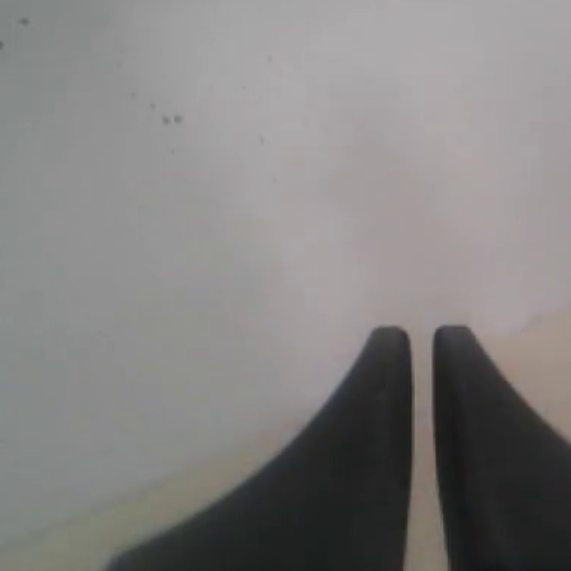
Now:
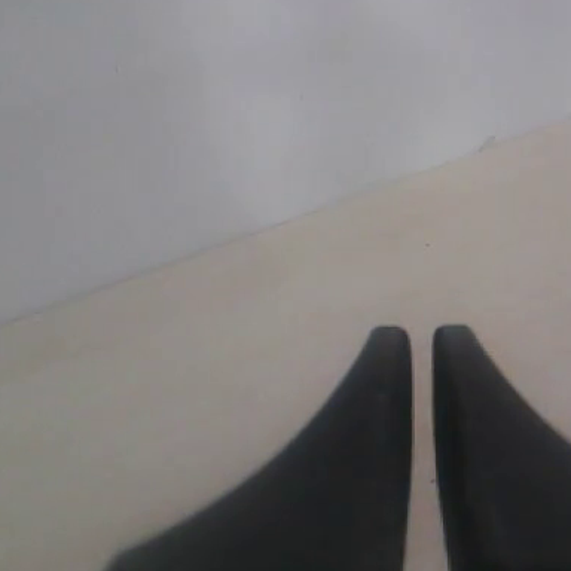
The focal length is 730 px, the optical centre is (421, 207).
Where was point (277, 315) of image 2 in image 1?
hidden
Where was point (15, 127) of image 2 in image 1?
[90, 345]
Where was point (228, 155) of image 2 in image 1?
[280, 356]
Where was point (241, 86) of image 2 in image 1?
[294, 293]
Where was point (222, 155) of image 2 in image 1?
[275, 356]
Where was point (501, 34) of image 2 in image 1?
[531, 228]
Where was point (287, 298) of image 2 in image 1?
hidden
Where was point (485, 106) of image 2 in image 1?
[520, 293]
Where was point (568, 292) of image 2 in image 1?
out of view
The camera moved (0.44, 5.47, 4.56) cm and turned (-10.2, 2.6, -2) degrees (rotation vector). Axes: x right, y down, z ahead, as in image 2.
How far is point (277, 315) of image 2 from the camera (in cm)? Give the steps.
In image 1: hidden, so can't triangulate
Depth by eye ≈ 52.7 cm
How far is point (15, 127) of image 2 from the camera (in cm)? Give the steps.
In image 1: (90, 345)
Lens distortion: small
Corrected for the turn = (90, 345) rotated by (10.2, -2.6, 2) degrees = (53, 203)
Parallax in y = 203 - 127 = 76 px
Pixels from centre = 203 - 207 = -4 px
Depth = (focal length × move down - pixels from centre × move ahead) / parallax = (730 × 5.47 - (-4) × 4.56) / 76 = (3993.1 - (-18.24)) / 76 = 4011.34 / 76 = 52.8 cm
